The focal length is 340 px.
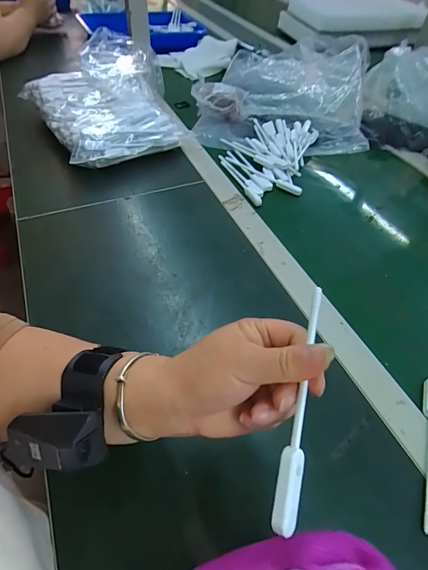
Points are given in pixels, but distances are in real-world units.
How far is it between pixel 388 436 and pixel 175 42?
1.232 m

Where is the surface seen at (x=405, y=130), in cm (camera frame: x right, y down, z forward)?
(37.6, -30.2, 67.2)

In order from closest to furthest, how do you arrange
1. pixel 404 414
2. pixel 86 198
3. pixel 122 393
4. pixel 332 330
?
pixel 122 393 < pixel 404 414 < pixel 332 330 < pixel 86 198

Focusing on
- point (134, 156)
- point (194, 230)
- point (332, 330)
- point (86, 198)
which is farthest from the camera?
point (134, 156)

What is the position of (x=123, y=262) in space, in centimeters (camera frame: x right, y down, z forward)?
(-12.1, -3.0, 45.7)

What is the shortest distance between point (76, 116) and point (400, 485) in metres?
0.697

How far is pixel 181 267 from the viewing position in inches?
17.45

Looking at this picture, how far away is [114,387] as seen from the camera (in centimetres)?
23.7

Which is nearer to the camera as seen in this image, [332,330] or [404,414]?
[404,414]

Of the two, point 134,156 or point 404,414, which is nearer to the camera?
point 404,414

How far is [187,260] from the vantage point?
17.74 inches

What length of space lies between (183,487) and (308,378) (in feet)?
0.608

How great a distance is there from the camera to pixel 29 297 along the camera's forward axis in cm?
41.9

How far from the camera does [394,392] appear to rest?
348mm

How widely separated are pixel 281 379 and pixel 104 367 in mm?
126

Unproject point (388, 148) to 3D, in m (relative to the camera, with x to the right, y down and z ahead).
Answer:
(0.351, -0.275, 0.691)

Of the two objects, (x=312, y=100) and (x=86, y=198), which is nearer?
(x=86, y=198)

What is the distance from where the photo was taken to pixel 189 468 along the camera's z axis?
313mm

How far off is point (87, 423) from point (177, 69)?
3.241ft

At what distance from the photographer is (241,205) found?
542 mm

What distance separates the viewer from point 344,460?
0.305m

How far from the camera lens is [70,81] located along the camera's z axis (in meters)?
0.677

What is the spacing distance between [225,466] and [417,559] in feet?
0.524
